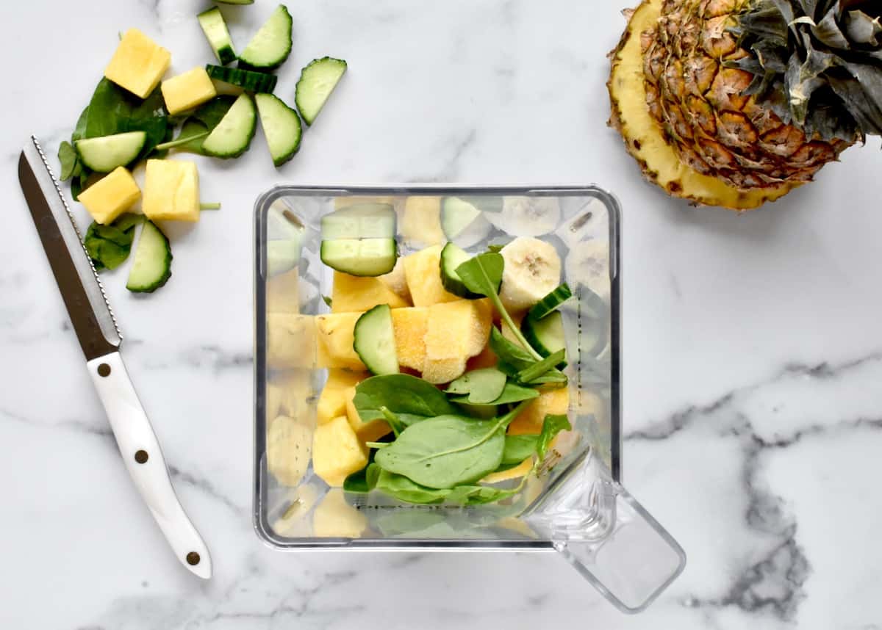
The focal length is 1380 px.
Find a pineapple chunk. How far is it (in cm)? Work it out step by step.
Location: (454, 338)
Edges: (429, 382), (478, 299)
Apparent span = sqrt((478 - 429)**2 + (382 - 299)**2) = 96 px
True span ~ 4.4 cm
Depth = focal length * true span / apparent span = 1380 * 4.4 / 96 = 63.3 cm
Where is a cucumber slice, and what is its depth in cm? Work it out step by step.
Location: (360, 255)
Edges: (321, 254), (397, 257)
Apparent span = sqrt((397 - 321)**2 + (257 - 254)**2) = 76 px
True span ~ 3.5 cm
Depth = focal length * true span / apparent span = 1380 * 3.5 / 76 = 63.6 cm
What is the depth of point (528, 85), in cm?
72.7
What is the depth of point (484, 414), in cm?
64.3
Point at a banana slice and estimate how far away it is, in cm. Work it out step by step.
Location: (528, 272)
Edges: (515, 311), (539, 239)
Apparent span = sqrt((539 - 515)**2 + (311 - 239)**2) = 76 px
True span ~ 3.6 cm
Depth = focal length * true span / apparent span = 1380 * 3.6 / 76 = 65.4 cm
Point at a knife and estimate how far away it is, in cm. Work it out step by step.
Location: (106, 357)
Edges: (26, 146), (202, 576)
Apparent span = sqrt((202 - 26)**2 + (576 - 146)**2) = 465 px
True span ~ 24.4 cm
Depth = focal length * true span / apparent span = 1380 * 24.4 / 465 = 72.4 cm
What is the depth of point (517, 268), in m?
0.65
